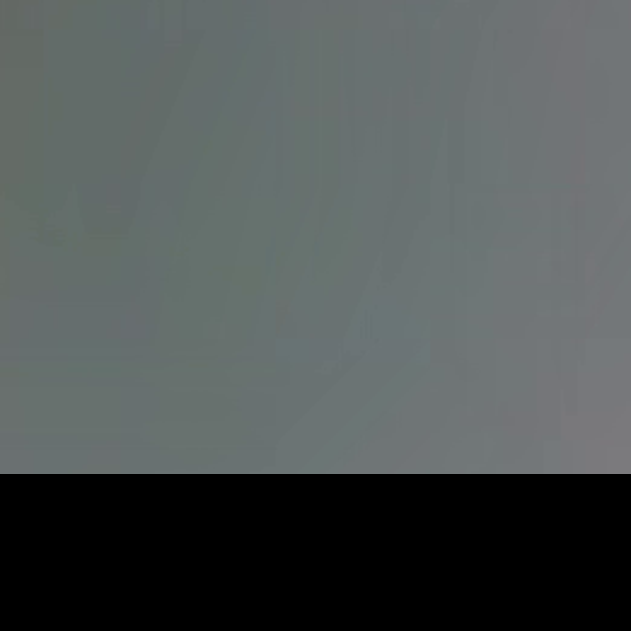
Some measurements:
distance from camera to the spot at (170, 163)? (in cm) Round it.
roughly 31 cm

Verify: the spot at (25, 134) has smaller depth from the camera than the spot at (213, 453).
no

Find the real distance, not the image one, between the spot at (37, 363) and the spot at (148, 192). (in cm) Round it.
roughly 4 cm

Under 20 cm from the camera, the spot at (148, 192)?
no

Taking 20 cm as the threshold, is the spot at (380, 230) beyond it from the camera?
yes

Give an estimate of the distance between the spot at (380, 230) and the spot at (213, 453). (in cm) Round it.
roughly 5 cm

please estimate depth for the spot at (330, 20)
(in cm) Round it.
roughly 30 cm

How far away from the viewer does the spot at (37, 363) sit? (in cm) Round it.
roughly 31 cm

